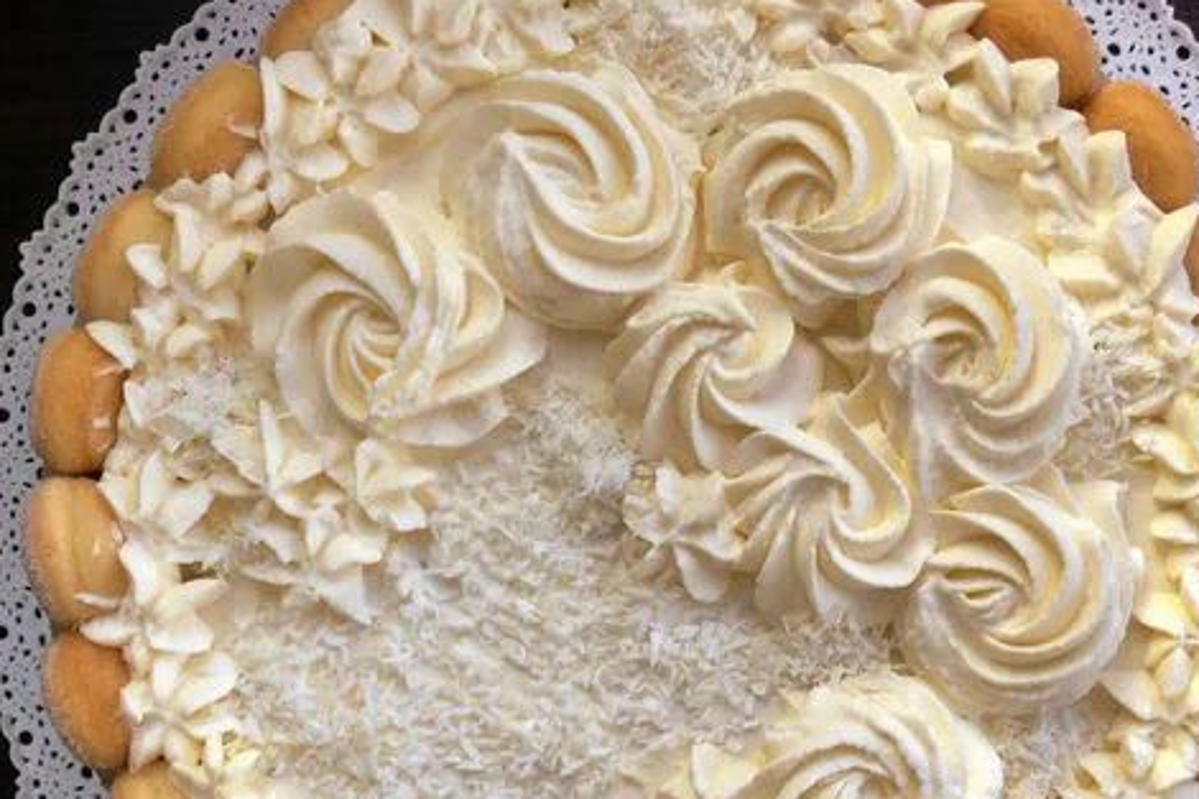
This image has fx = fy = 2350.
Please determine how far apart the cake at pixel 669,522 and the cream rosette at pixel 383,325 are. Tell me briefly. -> The cake at pixel 669,522 and the cream rosette at pixel 383,325 are 0.068 meters apart.
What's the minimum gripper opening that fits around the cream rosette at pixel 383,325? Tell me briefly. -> The cream rosette at pixel 383,325 is approximately 0.055 meters in width.
